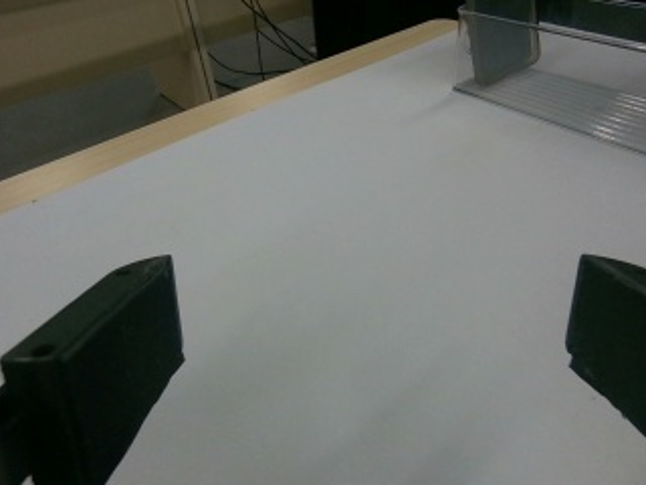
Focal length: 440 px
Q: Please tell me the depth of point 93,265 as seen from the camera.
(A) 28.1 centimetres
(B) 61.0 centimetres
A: A
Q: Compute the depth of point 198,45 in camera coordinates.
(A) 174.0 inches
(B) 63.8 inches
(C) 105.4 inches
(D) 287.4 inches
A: B
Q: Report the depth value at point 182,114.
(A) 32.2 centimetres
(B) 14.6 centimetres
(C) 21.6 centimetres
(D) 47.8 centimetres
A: D
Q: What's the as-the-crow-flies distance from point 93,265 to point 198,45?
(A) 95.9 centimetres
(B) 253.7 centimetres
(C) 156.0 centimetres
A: C
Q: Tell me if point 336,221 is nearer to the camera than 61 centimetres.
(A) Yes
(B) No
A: A
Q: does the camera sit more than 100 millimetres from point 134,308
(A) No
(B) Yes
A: A
